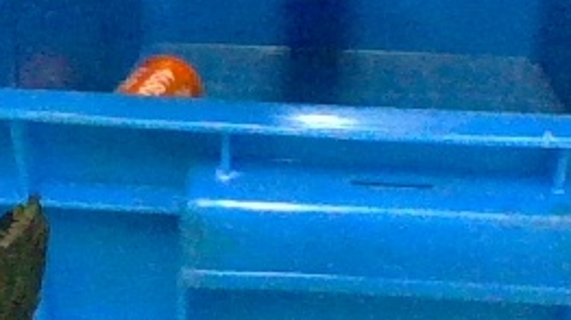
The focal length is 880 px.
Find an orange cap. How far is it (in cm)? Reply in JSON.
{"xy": [162, 77], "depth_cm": 49.6}
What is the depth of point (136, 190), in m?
0.22
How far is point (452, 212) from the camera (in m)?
0.21
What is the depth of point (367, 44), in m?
0.64
